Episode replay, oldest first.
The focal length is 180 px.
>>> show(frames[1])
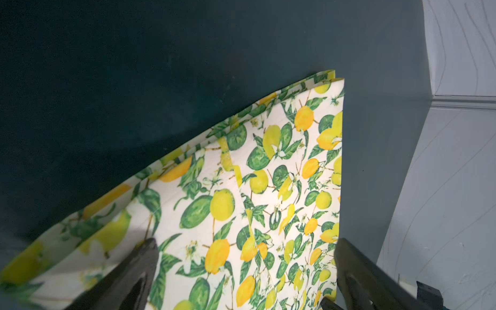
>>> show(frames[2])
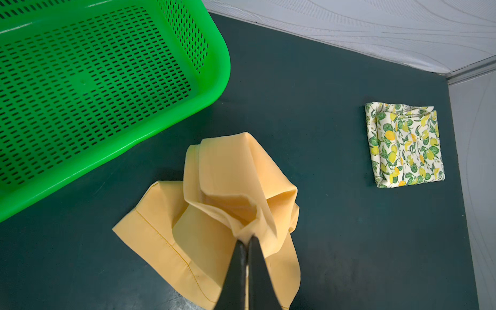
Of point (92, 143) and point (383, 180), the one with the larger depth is point (383, 180).
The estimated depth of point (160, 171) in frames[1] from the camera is ninety-six millimetres.
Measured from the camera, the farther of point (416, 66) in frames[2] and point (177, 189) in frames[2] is point (416, 66) in frames[2].
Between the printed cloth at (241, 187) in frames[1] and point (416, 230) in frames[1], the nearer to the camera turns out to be the printed cloth at (241, 187) in frames[1].
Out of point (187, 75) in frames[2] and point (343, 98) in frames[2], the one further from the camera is point (343, 98) in frames[2].
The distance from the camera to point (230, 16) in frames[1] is one hundred nine millimetres.
